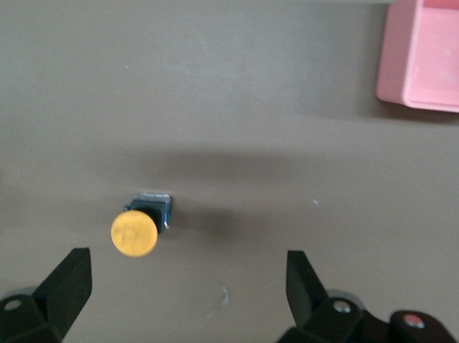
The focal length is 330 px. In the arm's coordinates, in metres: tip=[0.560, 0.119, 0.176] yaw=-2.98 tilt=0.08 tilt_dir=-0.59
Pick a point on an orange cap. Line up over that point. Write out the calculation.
Orange cap: pixel (135, 234)
Spot straight below the gripper: (212, 184)
Error right in the image ~ -0.060 m
Error up in the image ~ -0.025 m
Image right, in the arm's axes = (cos(yaw), sin(yaw)) = (cos(-2.98), sin(-2.98)) = (-0.987, -0.161)
Image up, in the arm's axes = (-sin(yaw), cos(yaw)) = (0.161, -0.987)
Move = error right * image right + error up * image up = -0.060 * (-0.987, -0.161) + (-0.025) * (0.161, -0.987) = (0.055, 0.034) m
Goal = tip + move = (0.560, 0.119) + (0.055, 0.034) = (0.615, 0.153) m
Length of the move = sqrt(0.055**2 + 0.034**2) = 0.065 m
Lined up to begin with (within 0.02 m)? 0.065 >= 0.02, so no
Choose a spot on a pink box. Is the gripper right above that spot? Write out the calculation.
Pink box: pixel (440, 52)
Spot straight below the gripper: (212, 184)
Error right in the image ~ 0.224 m
Error up in the image ~ 0.131 m
Image right, in the arm's axes = (cos(yaw), sin(yaw)) = (cos(-2.98), sin(-2.98)) = (-0.987, -0.161)
Image up, in the arm's axes = (-sin(yaw), cos(yaw)) = (0.161, -0.987)
Move = error right * image right + error up * image up = 0.224 * (-0.987, -0.161) + 0.131 * (0.161, -0.987) = (-0.200, -0.165) m
Goal = tip + move = (0.560, 0.119) + (-0.200, -0.165) = (0.360, -0.046) m
Length of the move = sqrt((-0.200)**2 + (-0.165)**2) = 0.259 m
Lined up (within 0.02 m)? 0.259 >= 0.02, so no
